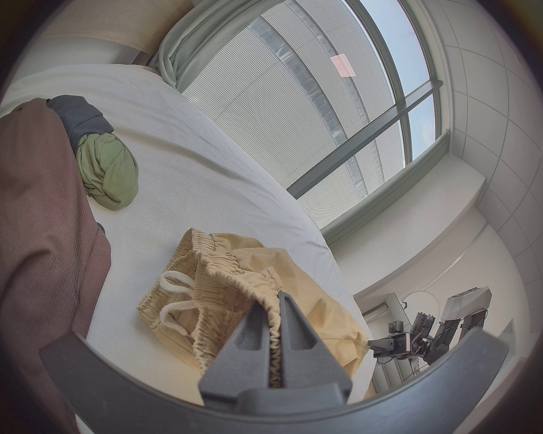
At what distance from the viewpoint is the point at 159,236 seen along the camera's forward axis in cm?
18.3

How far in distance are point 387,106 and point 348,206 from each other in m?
1.28

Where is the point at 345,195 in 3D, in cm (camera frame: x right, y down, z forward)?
(89.7, -25.7, 164.2)

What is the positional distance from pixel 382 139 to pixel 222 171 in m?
1.69

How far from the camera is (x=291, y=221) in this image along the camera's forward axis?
802 mm

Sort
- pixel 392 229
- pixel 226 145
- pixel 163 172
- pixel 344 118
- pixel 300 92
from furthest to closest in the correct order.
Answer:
pixel 392 229 > pixel 344 118 > pixel 300 92 > pixel 226 145 > pixel 163 172

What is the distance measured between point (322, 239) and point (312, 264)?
0.73m

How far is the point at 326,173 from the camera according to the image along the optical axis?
52.73 inches

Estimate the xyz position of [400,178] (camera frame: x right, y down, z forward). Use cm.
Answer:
(163.1, -48.5, 143.6)

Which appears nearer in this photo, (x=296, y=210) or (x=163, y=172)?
(x=163, y=172)

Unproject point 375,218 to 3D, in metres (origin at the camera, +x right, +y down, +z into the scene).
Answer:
(1.472, 0.022, 1.806)

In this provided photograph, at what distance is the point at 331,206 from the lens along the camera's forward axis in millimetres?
1709

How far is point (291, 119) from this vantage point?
105.5 cm

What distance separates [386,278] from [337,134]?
1842 mm

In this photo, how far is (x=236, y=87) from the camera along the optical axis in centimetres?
79.9

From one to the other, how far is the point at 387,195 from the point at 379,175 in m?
0.29

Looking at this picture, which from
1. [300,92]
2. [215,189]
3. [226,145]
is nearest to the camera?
[215,189]

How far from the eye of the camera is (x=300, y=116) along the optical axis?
1.05 m

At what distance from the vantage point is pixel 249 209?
47.1 centimetres

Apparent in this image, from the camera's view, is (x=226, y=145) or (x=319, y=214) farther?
(x=319, y=214)

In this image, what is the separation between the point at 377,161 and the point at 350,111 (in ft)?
2.21

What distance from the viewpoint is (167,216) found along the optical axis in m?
0.21

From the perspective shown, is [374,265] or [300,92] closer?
[300,92]
